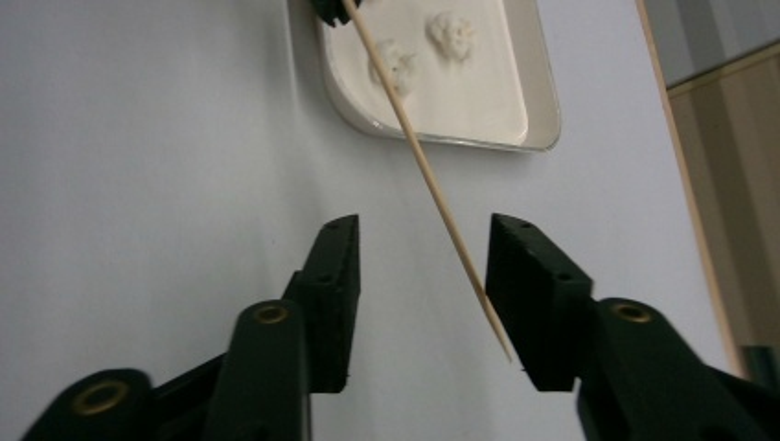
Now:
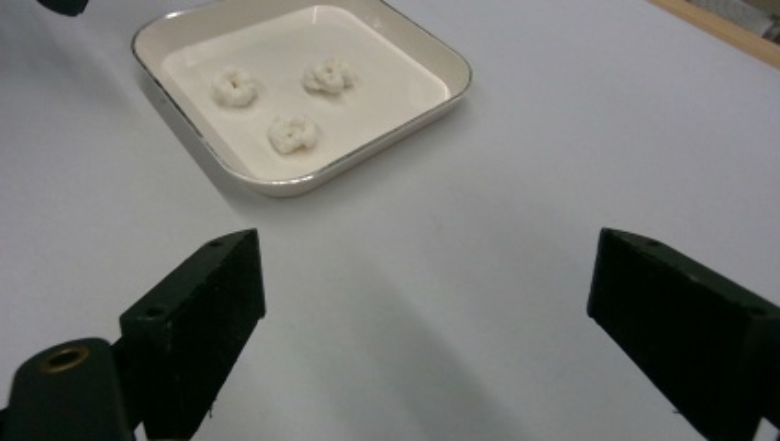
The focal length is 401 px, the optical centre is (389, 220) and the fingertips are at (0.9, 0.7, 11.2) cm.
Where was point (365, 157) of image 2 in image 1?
[437, 142]
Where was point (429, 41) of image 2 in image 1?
[545, 78]
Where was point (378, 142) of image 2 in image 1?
[456, 141]
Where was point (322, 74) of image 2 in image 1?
[454, 32]
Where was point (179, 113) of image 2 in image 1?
out of view
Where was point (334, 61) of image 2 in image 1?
[467, 26]
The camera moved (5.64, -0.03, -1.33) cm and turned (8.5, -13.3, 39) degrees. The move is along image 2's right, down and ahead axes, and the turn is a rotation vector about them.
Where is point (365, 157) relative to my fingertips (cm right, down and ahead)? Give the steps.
Match in image 1: (437, 142)
Lens distortion: small
With the camera's turn undone = (437, 142) rotated by (-8.5, 13.3, -39) degrees = (484, 152)
Parallax in x = 484 − 365 = 119 px
Pixels from centre = 484 − 389 = 95 px
Depth = (focal length × move right − pixels from centre × move ahead) ÷ parallax = (401 × 5.64 − 95 × (-1.33)) ÷ 119 = (2261.64 − (-126.35)) ÷ 119 = 2387.99 ÷ 119 = 20.1 cm
Right of the camera = (x − centre x) × depth ÷ focal length = (365 − 389) × 20.1 ÷ 401 = -1.2 cm
Down from the camera = (y − centre y) × depth ÷ focal length = (157 − 220) × 20.1 ÷ 401 = -3.2 cm
From the fingertips = (right, down, depth) − fingertips = (-1.2, -3.2, 20.1) − (0.9, 0.7, 11.2) = (-2.1, -3.9, 8.9) cm
Between the fingers? no
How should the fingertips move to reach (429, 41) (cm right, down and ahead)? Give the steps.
Match in image 1: (545, 78)
Lens distortion: small
With the camera's turn undone = (545, 78) rotated by (-8.5, 13.3, -39) degrees = (528, 31)
Parallax in x = 528 − 429 = 99 px
Pixels from centre = 528 − 389 = 139 px
Depth = (focal length × move right − pixels from centre × move ahead) ÷ parallax = (401 × 5.64 − 139 × (-1.33)) ÷ 99 = (2261.64 − (-184.87)) ÷ 99 = 2446.51 ÷ 99 = 24.7 cm
Right of the camera = (x − centre x) × depth ÷ focal length = (429 − 389) × 24.7 ÷ 401 = 2.5 cm
Down from the camera = (y − centre y) × depth ÷ focal length = (41 − 220) × 24.7 ÷ 401 = -11.0 cm
From the fingertips = (right, down, depth) − fingertips = (2.5, -11.0, 24.7) − (0.9, 0.7, 11.2) = (1.6, -11.7, 13.5) cm
Between the fingers? no
